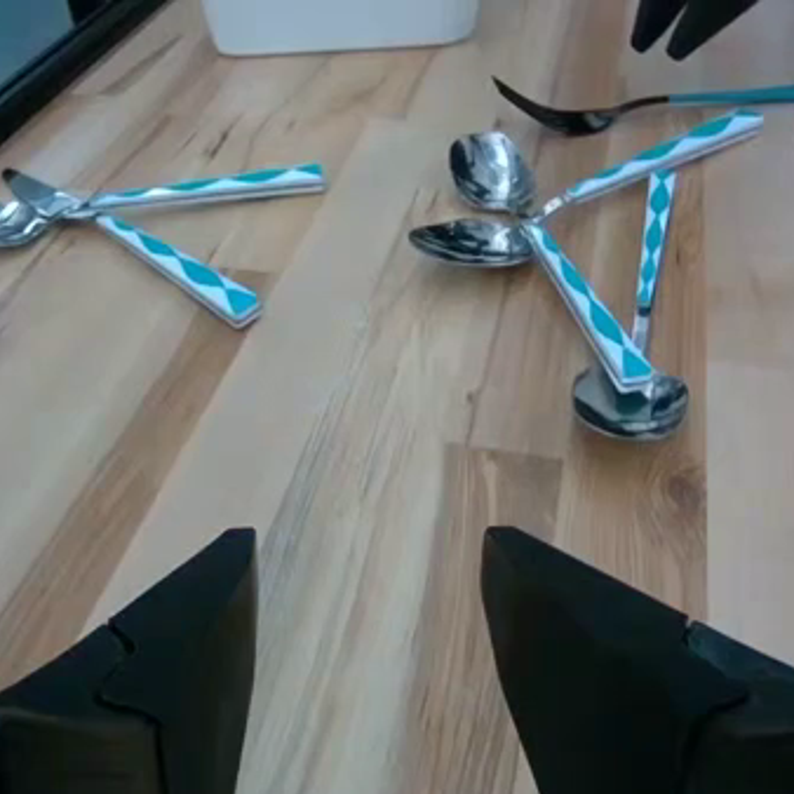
The left/right displacement of the fork near [583, 120] relative to the tool tip is 14 centimeters right.
The arm's lateral step to align the jaws with the spoon near [640, 414] is 10 centimeters right.
